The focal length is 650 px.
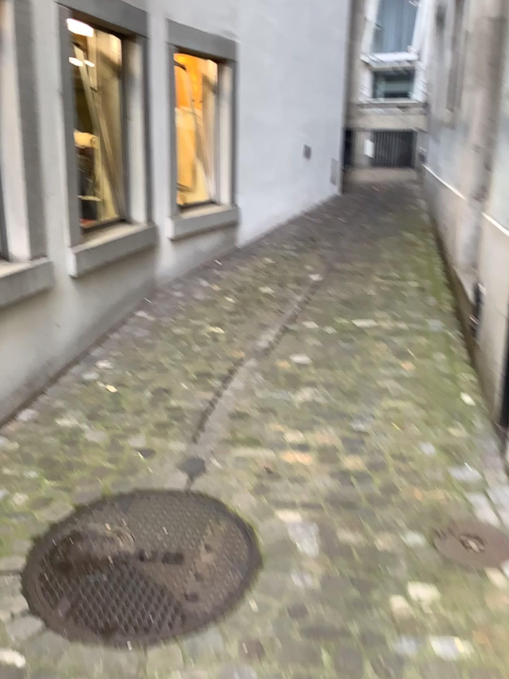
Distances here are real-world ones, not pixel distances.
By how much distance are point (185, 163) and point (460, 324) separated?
2227 millimetres

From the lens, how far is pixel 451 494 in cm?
245

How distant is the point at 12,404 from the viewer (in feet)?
9.58

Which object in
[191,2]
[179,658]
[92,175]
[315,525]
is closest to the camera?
[179,658]

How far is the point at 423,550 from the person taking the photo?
2171 millimetres

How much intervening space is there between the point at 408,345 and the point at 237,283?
156 cm

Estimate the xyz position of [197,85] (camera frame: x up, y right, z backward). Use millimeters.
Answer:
(1872, -418, -4738)

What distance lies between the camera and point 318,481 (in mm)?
2527

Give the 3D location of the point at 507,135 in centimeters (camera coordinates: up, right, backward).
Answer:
(99, 122, -316)

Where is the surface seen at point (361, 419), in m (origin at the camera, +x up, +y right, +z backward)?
(-0.36, 0.48, -2.98)

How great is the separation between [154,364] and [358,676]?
2150mm

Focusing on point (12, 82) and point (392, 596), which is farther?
point (12, 82)

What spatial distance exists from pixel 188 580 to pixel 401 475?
96 centimetres

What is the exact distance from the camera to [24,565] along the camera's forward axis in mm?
2092

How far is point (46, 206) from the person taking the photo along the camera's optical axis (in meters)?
2.97

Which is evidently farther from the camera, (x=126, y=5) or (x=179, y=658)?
(x=126, y=5)

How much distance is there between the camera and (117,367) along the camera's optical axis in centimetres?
350

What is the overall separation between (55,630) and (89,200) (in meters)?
2.39

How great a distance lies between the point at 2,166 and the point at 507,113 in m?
2.38

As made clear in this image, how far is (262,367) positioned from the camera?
3.53m

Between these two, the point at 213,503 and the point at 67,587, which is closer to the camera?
the point at 67,587

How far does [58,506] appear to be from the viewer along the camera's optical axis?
2.39 meters

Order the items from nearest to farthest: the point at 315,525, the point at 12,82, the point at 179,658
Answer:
1. the point at 179,658
2. the point at 315,525
3. the point at 12,82
